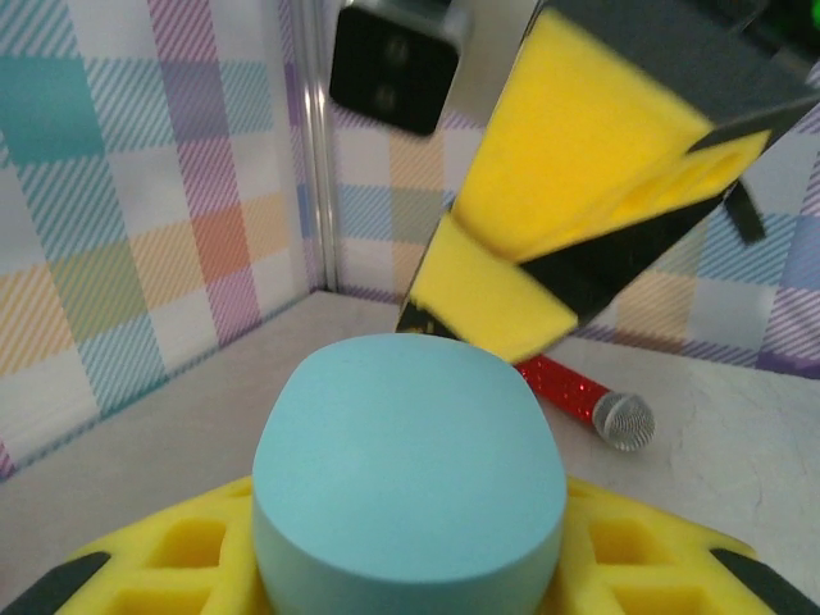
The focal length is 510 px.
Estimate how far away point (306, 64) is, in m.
0.73
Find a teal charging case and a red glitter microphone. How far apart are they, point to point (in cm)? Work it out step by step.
Teal charging case: pixel (411, 479), depth ≈ 5.5 cm
Red glitter microphone: pixel (622, 417), depth ≈ 44.0 cm
Gap across the image ≈ 20.6 cm
Depth gap = 44.0 - 5.5 = 38.5 cm
Straight-line distance = √(gap across the image² + depth gap²) = √(20.6² + 38.5²) = 43.7 cm
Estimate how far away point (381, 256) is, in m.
0.84
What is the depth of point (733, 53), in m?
0.09
